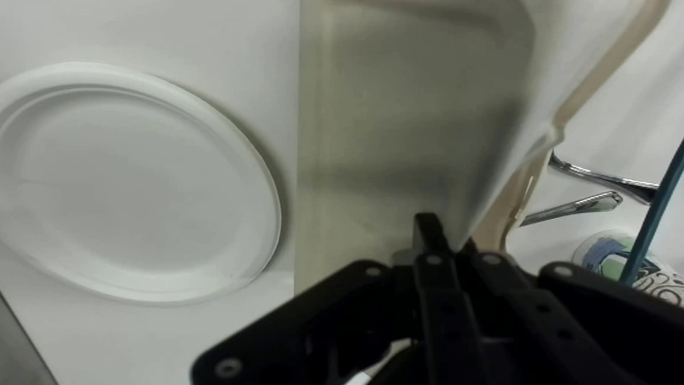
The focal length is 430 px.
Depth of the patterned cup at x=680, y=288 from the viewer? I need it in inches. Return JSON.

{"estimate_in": 12.2}

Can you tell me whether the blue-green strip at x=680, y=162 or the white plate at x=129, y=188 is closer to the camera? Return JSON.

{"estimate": "blue-green strip"}

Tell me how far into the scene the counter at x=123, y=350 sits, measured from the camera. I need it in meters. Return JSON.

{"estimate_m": 0.475}

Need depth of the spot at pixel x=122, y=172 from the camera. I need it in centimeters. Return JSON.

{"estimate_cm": 34.1}

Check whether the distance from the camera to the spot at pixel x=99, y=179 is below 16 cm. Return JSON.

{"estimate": false}

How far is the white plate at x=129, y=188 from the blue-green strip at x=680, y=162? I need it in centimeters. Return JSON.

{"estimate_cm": 39.3}

